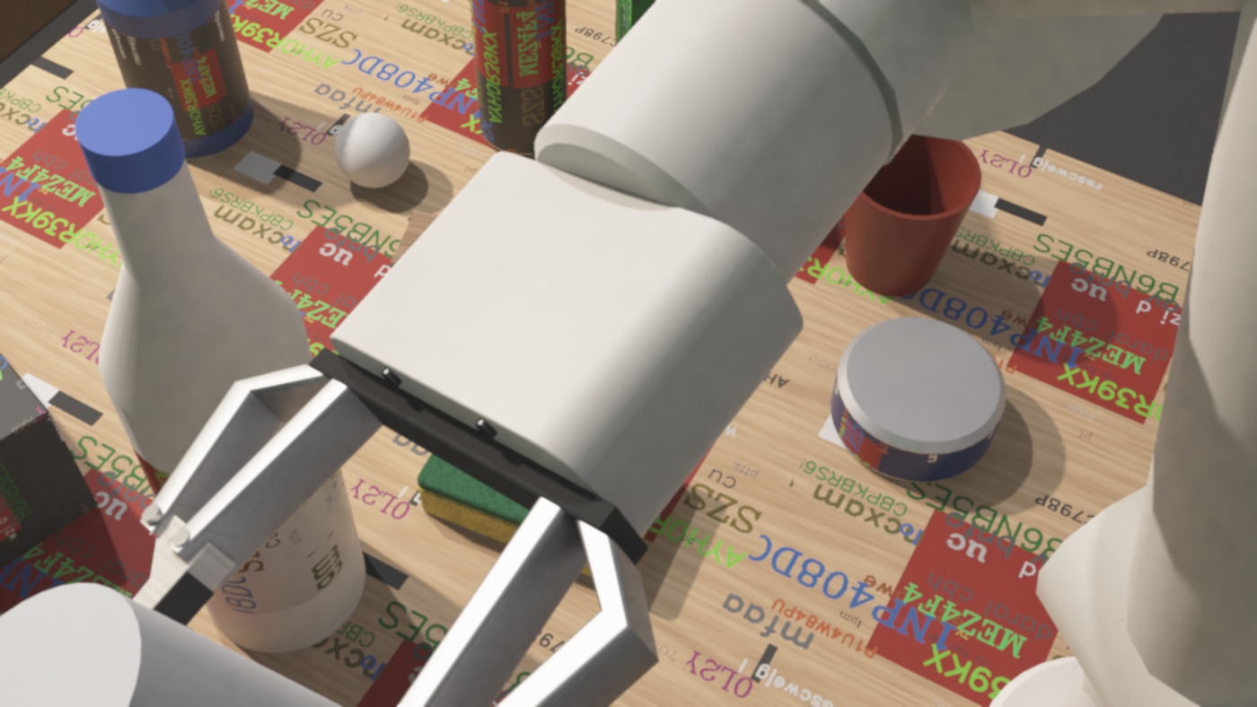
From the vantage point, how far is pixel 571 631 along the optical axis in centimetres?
68.3

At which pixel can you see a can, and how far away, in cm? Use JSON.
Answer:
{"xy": [917, 399], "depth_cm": 72.4}

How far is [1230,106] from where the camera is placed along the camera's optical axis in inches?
10.87

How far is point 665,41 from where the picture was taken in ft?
1.051

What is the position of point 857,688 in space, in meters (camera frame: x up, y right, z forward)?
(-0.154, 0.105, 0.668)

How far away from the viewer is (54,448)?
669mm

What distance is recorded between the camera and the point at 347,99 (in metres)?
0.895

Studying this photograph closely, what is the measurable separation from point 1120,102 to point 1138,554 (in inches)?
73.13

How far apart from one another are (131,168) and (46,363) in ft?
1.177

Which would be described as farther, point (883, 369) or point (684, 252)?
point (883, 369)

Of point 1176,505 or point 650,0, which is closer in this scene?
point 1176,505

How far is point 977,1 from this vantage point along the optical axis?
330 mm

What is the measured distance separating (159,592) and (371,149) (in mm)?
524

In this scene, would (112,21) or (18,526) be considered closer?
(18,526)

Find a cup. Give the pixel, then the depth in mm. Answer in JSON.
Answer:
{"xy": [908, 240], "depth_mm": 760}

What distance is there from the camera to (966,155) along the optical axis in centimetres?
77.3

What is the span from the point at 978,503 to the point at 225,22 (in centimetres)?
48.7

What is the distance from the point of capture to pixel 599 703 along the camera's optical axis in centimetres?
26.5

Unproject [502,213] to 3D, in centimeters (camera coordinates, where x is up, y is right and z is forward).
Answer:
(3.2, -2.9, 33.1)
